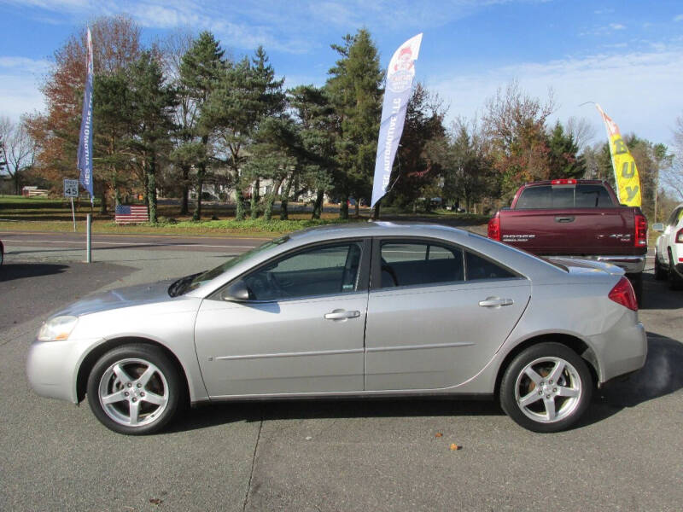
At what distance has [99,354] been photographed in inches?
152

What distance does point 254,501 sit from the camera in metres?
3.02

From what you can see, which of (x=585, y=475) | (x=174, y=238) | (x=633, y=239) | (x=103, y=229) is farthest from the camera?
(x=103, y=229)

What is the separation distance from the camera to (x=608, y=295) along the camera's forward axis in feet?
12.9

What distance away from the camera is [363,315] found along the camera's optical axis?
374 centimetres

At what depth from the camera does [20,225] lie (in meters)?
29.7

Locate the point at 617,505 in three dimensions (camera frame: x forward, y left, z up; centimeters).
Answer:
(295, -153, -138)

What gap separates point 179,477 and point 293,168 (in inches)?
1029

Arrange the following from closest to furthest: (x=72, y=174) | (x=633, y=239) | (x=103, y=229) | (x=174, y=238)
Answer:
(x=633, y=239) → (x=174, y=238) → (x=103, y=229) → (x=72, y=174)

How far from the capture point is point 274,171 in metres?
27.7

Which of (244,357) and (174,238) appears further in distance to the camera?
(174,238)

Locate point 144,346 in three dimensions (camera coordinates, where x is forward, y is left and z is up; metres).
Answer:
(3.77, 1.39, -0.64)

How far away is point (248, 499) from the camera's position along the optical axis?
304 centimetres

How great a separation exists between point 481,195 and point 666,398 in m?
46.7

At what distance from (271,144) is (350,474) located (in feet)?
86.0

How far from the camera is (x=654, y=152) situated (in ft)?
145

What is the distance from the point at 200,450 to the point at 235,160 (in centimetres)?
2919

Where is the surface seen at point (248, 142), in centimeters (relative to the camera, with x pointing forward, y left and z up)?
(2995, 525, 635)

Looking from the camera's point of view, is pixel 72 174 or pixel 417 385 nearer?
pixel 417 385

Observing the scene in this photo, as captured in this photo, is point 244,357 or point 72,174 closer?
point 244,357

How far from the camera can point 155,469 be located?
11.1 feet

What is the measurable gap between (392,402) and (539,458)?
4.26ft

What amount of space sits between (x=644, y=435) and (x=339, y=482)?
89.3 inches
